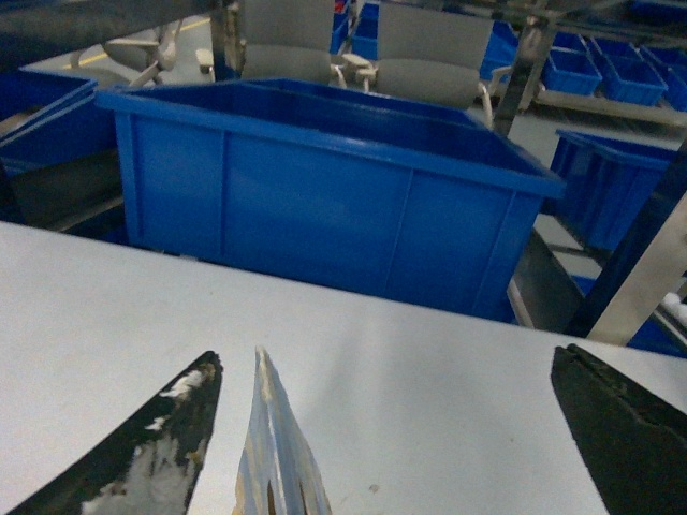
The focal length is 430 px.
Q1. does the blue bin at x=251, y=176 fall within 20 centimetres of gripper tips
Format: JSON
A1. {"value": false}

